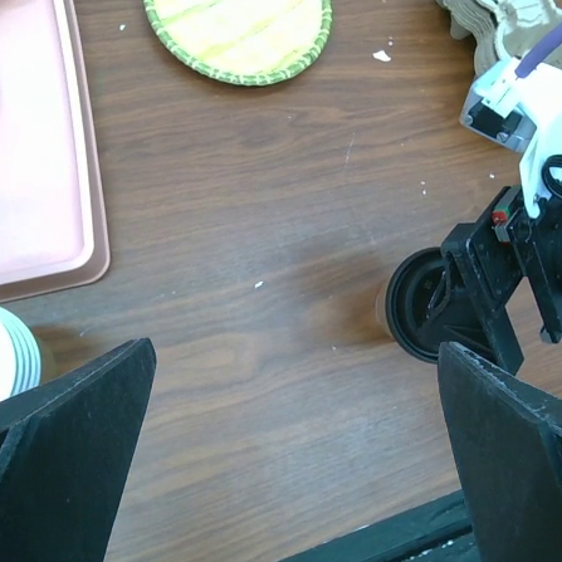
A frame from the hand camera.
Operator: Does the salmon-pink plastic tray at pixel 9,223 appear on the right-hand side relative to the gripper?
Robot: No.
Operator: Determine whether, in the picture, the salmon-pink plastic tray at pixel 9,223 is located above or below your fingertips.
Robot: Above.
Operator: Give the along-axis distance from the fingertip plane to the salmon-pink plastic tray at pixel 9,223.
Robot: 8.0 inches.
